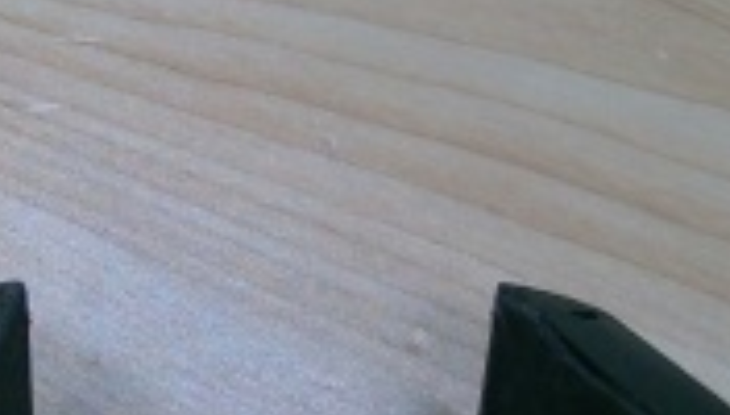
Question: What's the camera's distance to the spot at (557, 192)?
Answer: 5.4 in

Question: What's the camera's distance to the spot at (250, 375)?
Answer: 4.4 in

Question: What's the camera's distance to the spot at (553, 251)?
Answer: 5.1 in

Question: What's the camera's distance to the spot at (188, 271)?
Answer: 4.7 in

